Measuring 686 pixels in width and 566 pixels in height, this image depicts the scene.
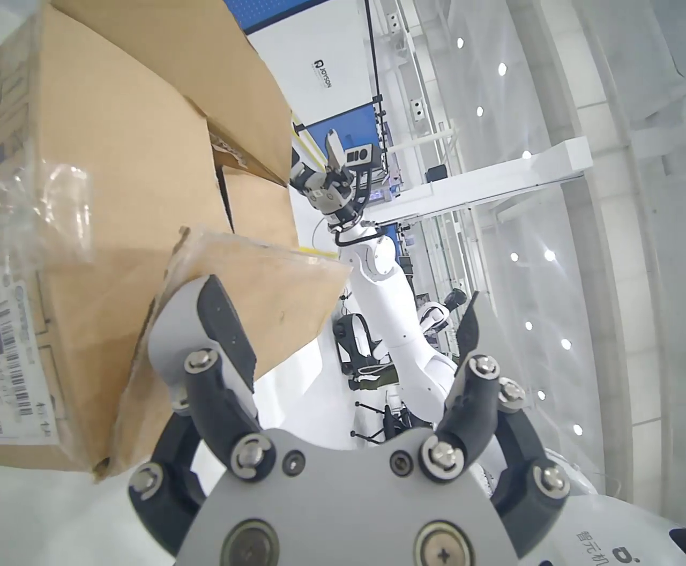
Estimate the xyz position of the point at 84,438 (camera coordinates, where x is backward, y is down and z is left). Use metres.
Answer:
(-0.097, 0.064, 0.110)

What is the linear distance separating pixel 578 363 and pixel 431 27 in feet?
25.36

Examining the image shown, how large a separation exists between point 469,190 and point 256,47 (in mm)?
4463

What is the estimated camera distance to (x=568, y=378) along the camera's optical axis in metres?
5.20

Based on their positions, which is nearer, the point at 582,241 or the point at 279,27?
the point at 279,27

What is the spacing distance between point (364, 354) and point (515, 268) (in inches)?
203.89

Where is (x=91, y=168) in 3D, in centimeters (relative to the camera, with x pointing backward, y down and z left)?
(-11.9, -5.8, 12.9)

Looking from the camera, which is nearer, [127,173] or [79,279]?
[79,279]

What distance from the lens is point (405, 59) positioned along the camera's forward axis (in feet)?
17.17

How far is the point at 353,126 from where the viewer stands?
336.3 centimetres

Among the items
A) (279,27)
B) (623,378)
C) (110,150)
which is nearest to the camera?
(110,150)

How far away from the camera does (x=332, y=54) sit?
2253mm

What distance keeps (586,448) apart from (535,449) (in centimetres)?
760.3

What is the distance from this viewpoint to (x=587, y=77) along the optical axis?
3.63 metres

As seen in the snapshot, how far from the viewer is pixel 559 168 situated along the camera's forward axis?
4.11 metres

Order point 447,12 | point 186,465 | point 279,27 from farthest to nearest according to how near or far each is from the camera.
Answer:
point 447,12 → point 279,27 → point 186,465

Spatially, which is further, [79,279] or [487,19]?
[487,19]

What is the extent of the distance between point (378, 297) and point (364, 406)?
302.1cm

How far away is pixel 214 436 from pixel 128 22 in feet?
0.79

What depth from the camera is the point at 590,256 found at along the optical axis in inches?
173.63

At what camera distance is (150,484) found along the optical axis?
0.06m

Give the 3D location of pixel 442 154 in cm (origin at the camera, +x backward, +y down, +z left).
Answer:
(-610.1, -312.4, -226.6)

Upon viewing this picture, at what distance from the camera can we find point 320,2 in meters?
1.76
